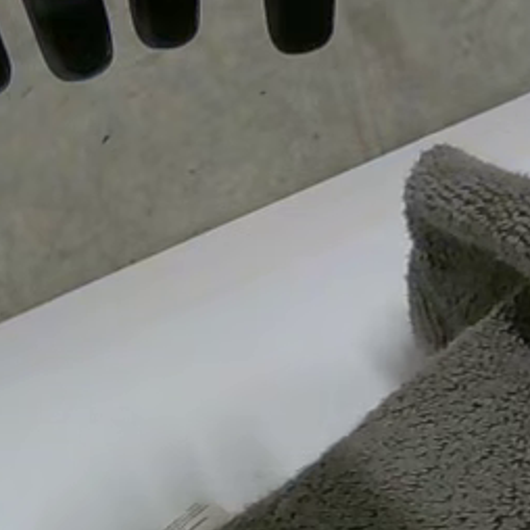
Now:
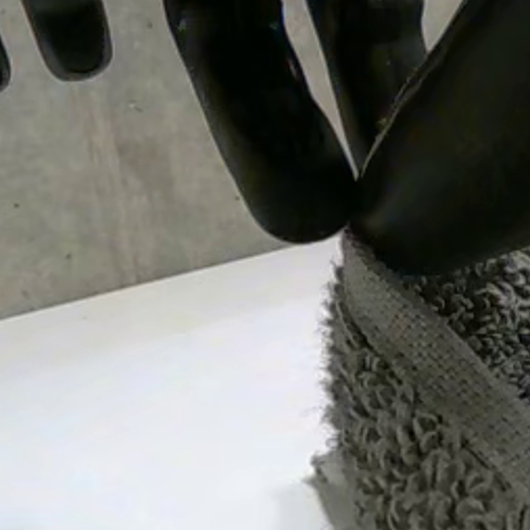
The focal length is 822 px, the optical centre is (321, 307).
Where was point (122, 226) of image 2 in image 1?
[361, 98]
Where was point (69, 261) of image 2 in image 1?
[317, 141]
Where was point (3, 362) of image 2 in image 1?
[289, 241]
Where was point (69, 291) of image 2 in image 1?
[321, 170]
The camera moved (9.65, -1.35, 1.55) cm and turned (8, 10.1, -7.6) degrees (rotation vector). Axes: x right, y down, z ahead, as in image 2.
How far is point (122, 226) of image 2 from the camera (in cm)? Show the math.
Same point in image 1: (361, 98)
Lens distortion: small
With the camera's turn undone = (361, 98) rotated by (-8, -10.1, 7.6) degrees = (236, 213)
Shift in x = 236 - 122 = 114 px
Pixels from centre = 236 - 321 = -85 px
Depth = (focal length * move right - pixels from centre * move ahead) / shift = (822 * 9.65 - (-85) * 1.55) / 114 = (7932.3 - (-131.75)) / 114 = 8064.05 / 114 = 70.7 cm
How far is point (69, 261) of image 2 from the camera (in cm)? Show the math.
Same point in image 1: (317, 141)
Lens distortion: small
With the camera's turn undone = (317, 141) rotated by (-8, -10.1, 7.6) degrees = (187, 248)
Shift in x = 187 - 69 = 118 px
Pixels from centre = 187 - 321 = -134 px
Depth = (focal length * move right - pixels from centre * move ahead) / shift = (822 * 9.65 - (-134) * 1.55) / 118 = (7932.3 - (-207.7)) / 118 = 8140 / 118 = 69.0 cm
